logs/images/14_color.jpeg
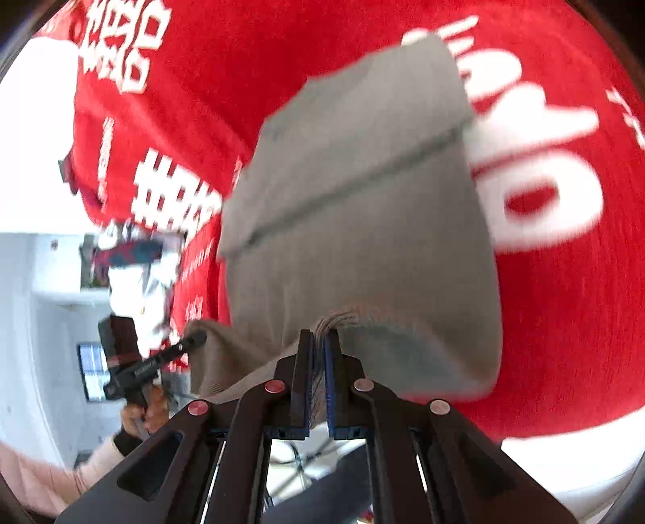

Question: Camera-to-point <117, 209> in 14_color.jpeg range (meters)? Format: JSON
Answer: {"value_m": 0.658}

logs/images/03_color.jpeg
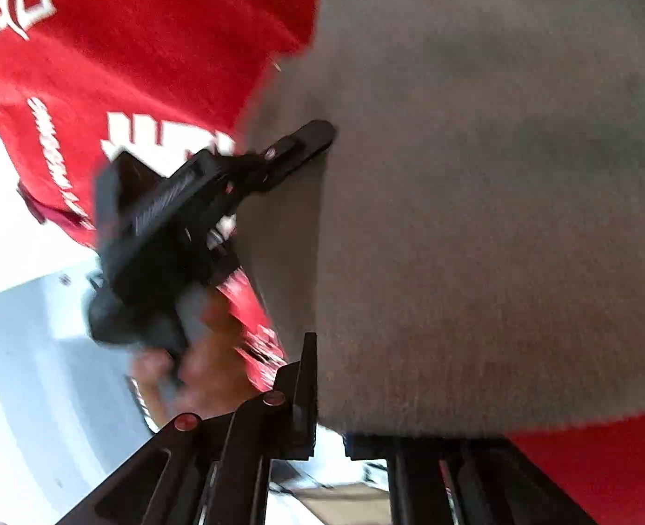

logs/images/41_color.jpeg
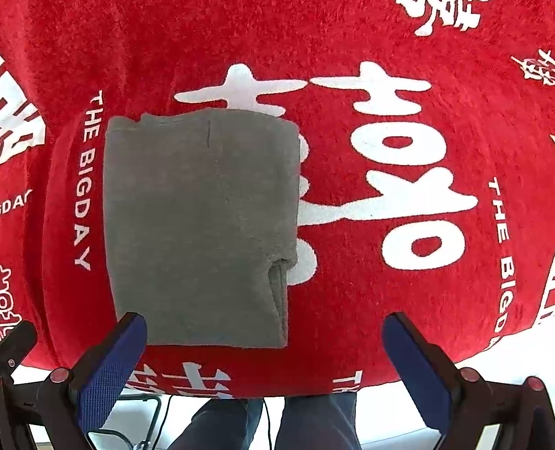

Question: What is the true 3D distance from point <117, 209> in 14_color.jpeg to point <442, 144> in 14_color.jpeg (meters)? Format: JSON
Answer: {"value_m": 0.977}

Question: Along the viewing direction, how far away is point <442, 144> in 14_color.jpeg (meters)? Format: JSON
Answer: {"value_m": 0.150}

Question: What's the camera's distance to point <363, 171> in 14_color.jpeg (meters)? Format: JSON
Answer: {"value_m": 0.195}

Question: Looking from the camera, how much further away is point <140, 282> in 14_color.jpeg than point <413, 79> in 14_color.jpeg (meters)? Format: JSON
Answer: {"value_m": 0.630}

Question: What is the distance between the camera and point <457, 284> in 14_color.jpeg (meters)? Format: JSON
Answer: {"value_m": 0.137}

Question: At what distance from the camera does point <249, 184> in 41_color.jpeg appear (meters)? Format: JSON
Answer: {"value_m": 0.283}

